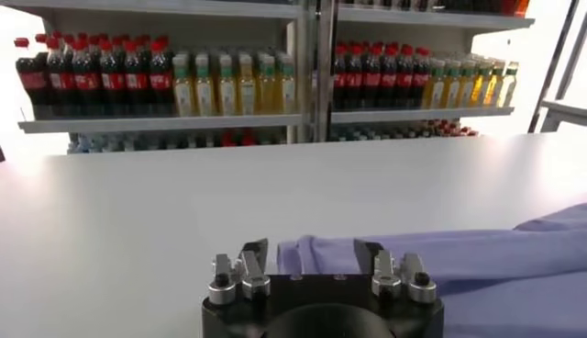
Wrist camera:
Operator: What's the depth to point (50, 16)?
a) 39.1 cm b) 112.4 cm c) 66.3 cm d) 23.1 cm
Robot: b)
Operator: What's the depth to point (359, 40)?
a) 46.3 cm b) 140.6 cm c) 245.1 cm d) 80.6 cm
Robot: b)
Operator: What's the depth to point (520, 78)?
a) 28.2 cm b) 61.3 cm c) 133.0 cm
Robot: c)
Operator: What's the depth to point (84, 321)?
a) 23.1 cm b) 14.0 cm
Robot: a)
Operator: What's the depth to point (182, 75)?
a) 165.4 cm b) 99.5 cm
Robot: b)
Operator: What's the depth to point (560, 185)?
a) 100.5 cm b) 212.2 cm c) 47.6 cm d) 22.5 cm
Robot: c)
